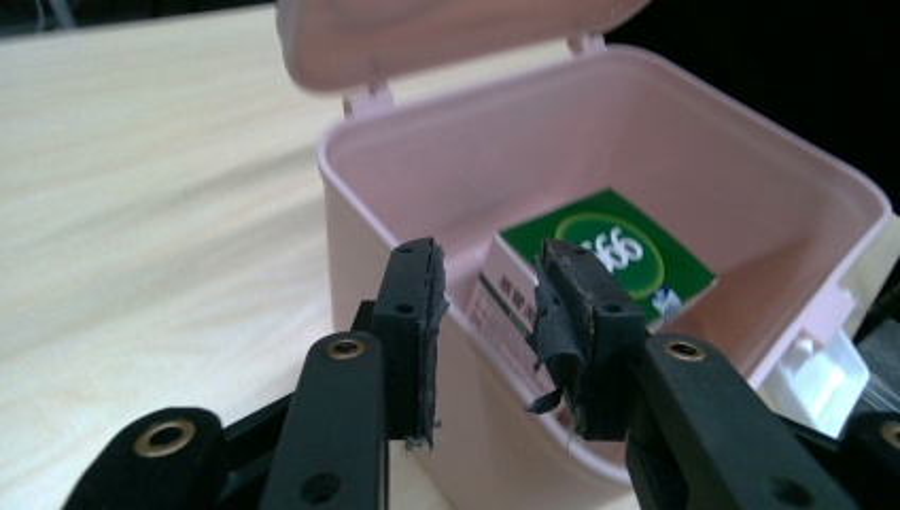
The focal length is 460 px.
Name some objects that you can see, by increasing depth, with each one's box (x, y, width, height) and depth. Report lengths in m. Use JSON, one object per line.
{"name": "green and white box", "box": [469, 189, 246, 204], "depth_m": 0.223}
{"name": "white plastic container", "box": [278, 0, 611, 508], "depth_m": 0.249}

